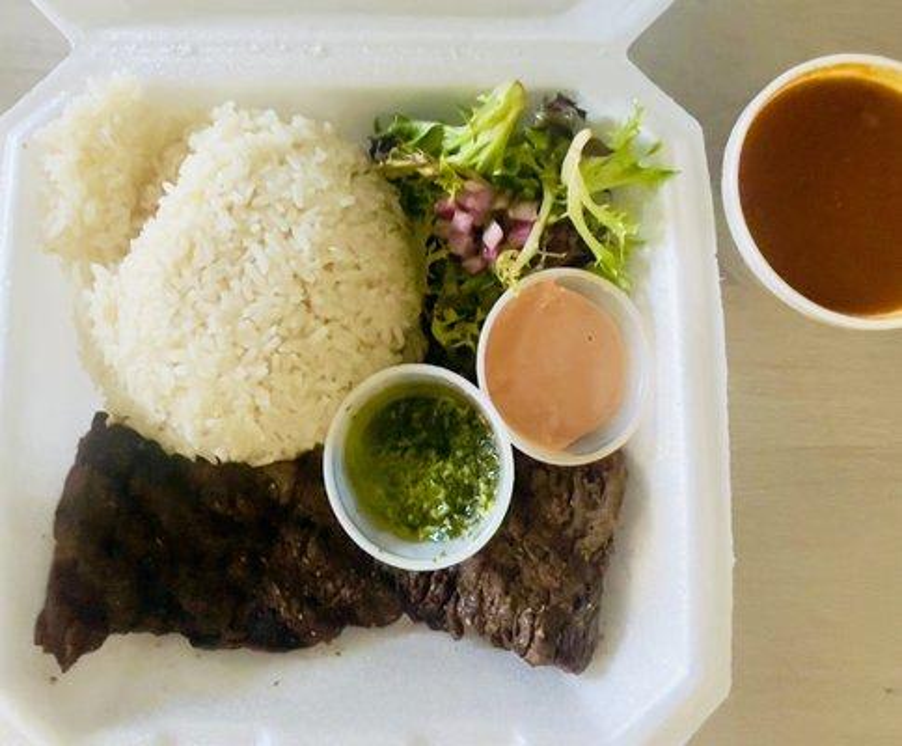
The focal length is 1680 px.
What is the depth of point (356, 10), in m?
0.519
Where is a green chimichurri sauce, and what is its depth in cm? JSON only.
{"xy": [422, 461], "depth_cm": 53.7}
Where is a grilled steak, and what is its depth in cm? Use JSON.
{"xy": [304, 560], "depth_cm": 53.0}
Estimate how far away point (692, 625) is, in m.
0.503
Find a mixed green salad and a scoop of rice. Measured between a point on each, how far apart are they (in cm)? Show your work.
Mixed green salad: pixel (509, 202), depth ~ 53.0 cm
Scoop of rice: pixel (254, 291), depth ~ 51.4 cm
Difference in the image plane ~ 8.4 cm
Depth difference = 53.0 - 51.4 = 1.6 cm
Distance = sqrt(difference in the image plane**2 + depth difference**2) = sqrt(8.4**2 + 1.6**2) = 8.6 cm
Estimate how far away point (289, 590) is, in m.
0.531
